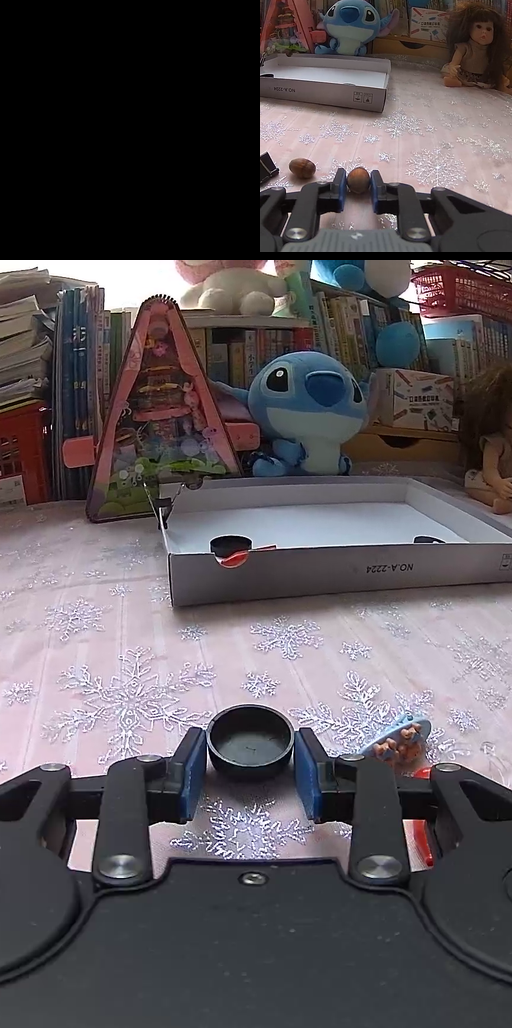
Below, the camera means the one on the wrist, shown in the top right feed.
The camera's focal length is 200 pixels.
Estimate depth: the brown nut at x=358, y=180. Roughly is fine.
14 cm
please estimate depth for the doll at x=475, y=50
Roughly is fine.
48 cm
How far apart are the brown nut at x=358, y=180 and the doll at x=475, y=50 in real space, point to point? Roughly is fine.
48 cm
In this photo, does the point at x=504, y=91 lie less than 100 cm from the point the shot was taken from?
Yes
